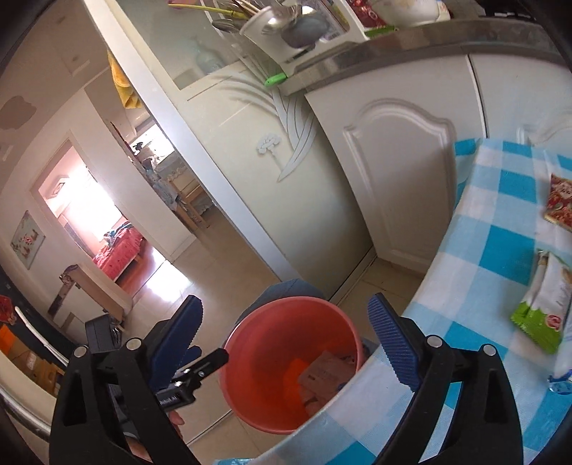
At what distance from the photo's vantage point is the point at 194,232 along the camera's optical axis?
2.438 metres

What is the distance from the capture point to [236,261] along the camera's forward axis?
153.8 cm

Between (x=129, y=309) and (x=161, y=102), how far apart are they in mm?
2559

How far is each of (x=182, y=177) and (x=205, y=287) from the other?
4.088 feet

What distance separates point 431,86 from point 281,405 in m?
0.617

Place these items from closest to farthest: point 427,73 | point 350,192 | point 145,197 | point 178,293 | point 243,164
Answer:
point 427,73 < point 243,164 < point 350,192 < point 178,293 < point 145,197

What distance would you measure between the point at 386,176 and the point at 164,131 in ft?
1.706

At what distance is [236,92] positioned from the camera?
1.524 feet

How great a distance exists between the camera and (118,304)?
6.167ft

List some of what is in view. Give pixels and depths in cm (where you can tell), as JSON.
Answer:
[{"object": "green-and-white wrapper", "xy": [543, 307]}, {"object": "bucket", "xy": [271, 361], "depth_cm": 37.1}, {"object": "blue-and-white checked cloth", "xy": [482, 250]}, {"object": "red wrapper", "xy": [559, 204]}]

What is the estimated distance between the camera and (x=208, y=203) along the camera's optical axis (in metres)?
2.556

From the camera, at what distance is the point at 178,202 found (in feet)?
7.512

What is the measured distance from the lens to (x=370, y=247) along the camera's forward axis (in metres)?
0.893

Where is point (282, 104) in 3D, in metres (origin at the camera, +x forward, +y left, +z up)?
(0.522, 0.014, 0.360)

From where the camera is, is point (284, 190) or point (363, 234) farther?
point (363, 234)

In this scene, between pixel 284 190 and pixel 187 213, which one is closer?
pixel 284 190

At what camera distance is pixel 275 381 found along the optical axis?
36.7 centimetres

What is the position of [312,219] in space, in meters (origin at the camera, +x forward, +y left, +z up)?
(0.691, -0.080, 0.055)
